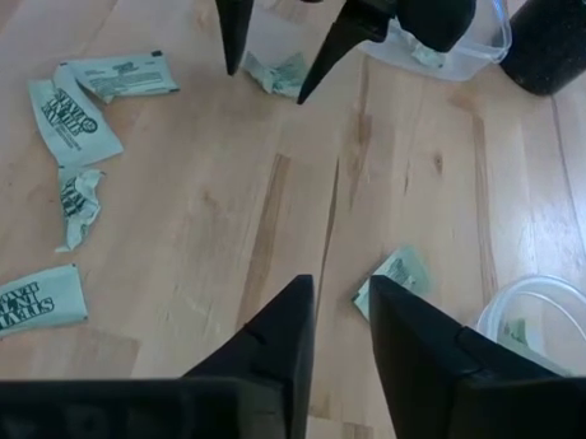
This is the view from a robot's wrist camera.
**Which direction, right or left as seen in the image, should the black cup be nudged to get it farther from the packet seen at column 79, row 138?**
Right

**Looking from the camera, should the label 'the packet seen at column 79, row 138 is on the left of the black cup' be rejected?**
No

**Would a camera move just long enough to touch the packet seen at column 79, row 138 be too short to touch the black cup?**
Yes

